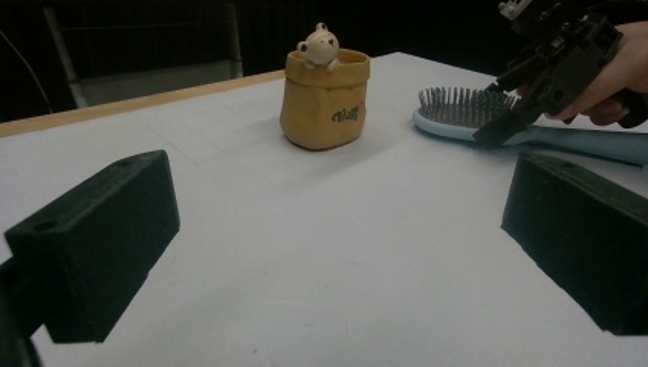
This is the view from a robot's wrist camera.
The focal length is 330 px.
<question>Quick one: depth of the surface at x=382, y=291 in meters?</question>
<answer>0.179 meters from the camera.</answer>
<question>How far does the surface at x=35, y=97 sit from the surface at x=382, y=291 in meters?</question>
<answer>I get 1.659 meters.</answer>
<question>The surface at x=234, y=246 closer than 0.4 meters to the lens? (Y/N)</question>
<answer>Y</answer>
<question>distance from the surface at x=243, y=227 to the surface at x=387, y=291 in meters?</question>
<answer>Best guess: 0.099 meters.</answer>
